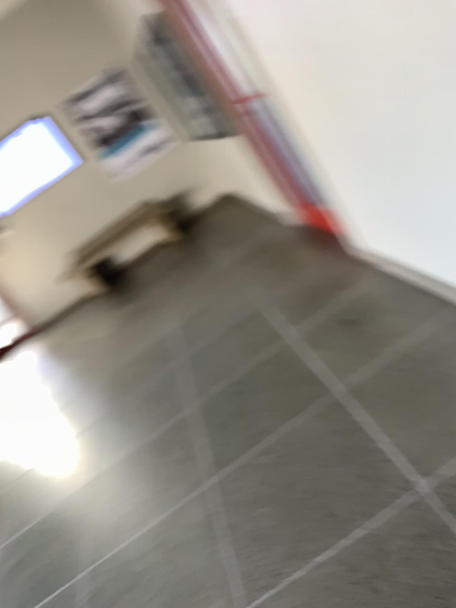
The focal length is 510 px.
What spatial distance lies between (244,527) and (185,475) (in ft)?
1.82

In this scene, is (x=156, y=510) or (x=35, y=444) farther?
(x=35, y=444)

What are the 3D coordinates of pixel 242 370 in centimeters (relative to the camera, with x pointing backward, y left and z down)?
(-286, -8, 38)

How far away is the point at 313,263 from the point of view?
349 centimetres

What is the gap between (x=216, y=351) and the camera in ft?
10.7

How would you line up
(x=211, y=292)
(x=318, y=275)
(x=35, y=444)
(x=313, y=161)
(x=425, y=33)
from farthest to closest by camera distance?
(x=211, y=292), (x=35, y=444), (x=318, y=275), (x=313, y=161), (x=425, y=33)

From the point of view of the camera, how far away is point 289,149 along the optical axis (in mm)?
2941

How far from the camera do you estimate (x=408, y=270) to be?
8.18ft

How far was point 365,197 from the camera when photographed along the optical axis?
7.83ft

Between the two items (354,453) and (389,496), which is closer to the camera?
(389,496)

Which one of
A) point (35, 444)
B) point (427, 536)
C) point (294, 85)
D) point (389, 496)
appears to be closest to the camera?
point (427, 536)

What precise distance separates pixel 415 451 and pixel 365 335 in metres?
0.79

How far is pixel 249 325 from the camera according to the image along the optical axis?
327 centimetres

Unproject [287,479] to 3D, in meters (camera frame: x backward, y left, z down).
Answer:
(-1.97, -0.23, 0.68)

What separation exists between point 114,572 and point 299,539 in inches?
35.4

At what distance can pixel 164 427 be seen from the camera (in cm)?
288

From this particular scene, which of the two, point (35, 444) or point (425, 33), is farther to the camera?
point (35, 444)

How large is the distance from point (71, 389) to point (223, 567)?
9.65 ft

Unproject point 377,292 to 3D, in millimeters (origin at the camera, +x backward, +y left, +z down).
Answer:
(-2682, -780, -53)

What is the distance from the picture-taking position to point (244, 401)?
2594mm

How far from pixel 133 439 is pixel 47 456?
0.90 m

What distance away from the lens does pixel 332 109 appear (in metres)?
2.07

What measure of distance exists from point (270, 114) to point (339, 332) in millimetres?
1269
